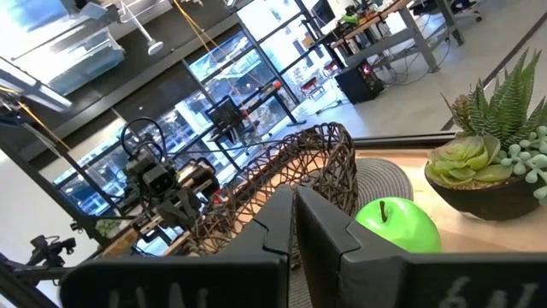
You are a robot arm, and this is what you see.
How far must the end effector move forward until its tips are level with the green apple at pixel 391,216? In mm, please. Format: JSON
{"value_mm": 129}

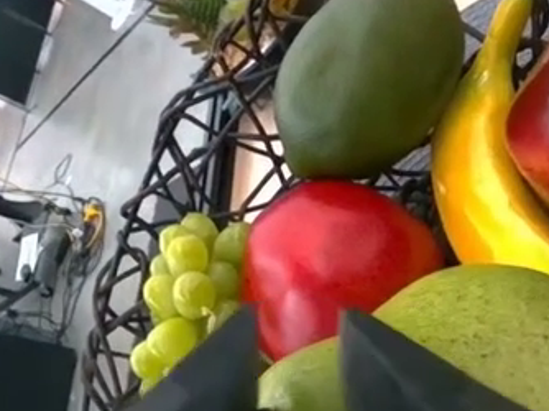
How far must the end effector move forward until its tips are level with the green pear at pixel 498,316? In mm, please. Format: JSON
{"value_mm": 7}

